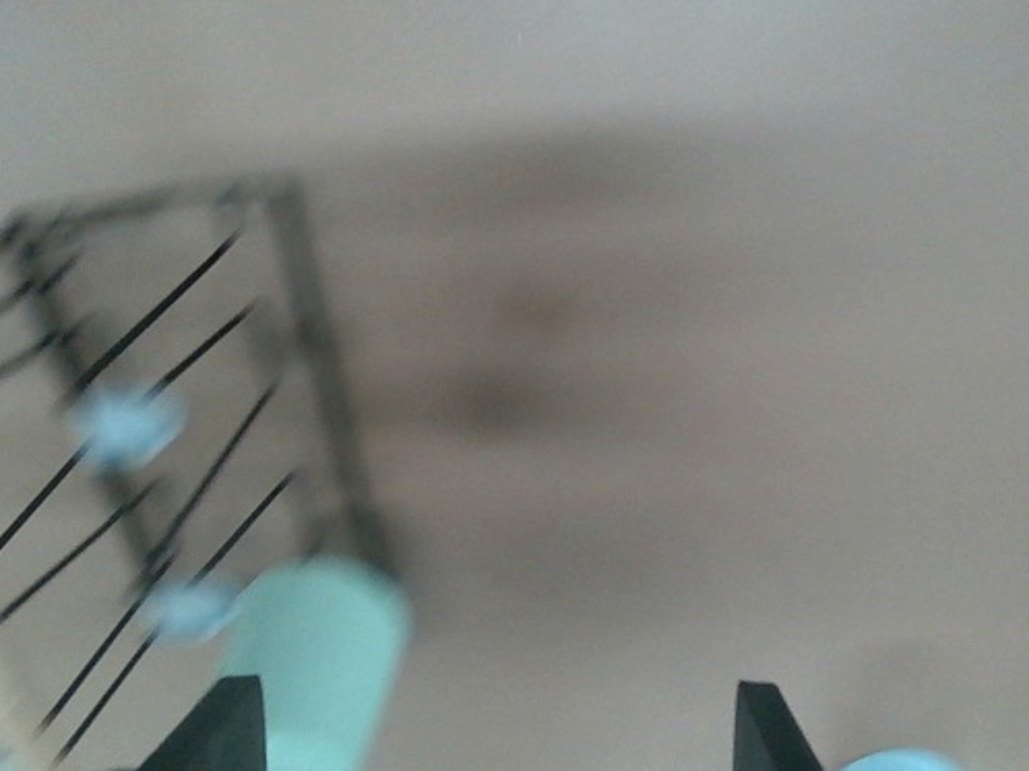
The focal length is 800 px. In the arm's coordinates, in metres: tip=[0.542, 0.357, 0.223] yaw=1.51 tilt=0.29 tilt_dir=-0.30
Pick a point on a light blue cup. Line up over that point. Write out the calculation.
Light blue cup: pixel (323, 623)
Going straight down, the gripper lands at: (565, 349)
Gap right in the picture ≈ -0.101 m
Gap up in the picture ≈ -0.098 m
Picture right, in the arm's axes = (cos(yaw), sin(yaw)) = (cos(1.51), sin(1.51)) = (0.061, 0.998)
Picture up, in the arm's axes = (-sin(yaw), cos(yaw)) = (-0.998, 0.061)
Move = gap right · picture right + gap up · picture up = -0.101 · (0.061, 0.998) + (-0.098) · (-0.998, 0.061) = (0.092, -0.107) m
New position = tip + move = (0.542, 0.357) + (0.092, -0.107) = (0.634, 0.250) m
Distance to move = √(0.092² + (-0.107)²) = 0.141 m
Lined up already (within 0.02 m)? 0.141 ≥ 0.02, so no
